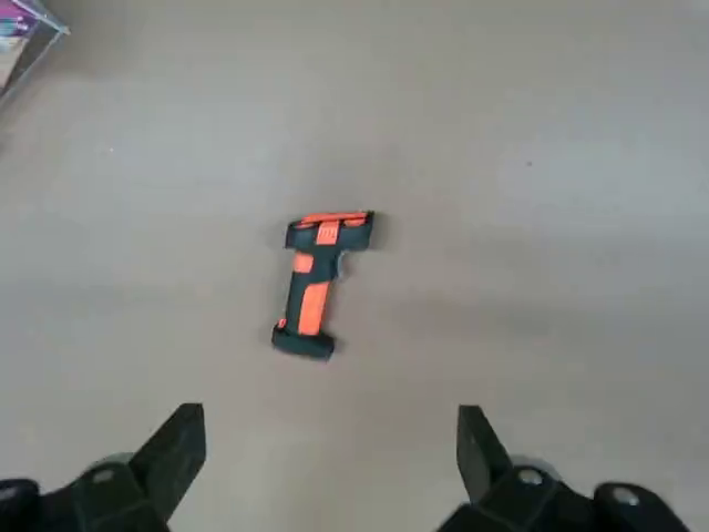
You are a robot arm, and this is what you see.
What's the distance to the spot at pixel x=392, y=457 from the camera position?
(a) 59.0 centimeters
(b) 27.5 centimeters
a
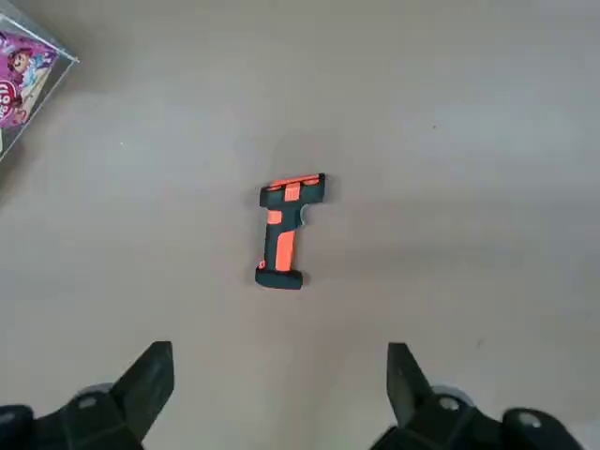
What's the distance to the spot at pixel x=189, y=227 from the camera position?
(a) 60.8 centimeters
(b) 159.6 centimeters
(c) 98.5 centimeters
a
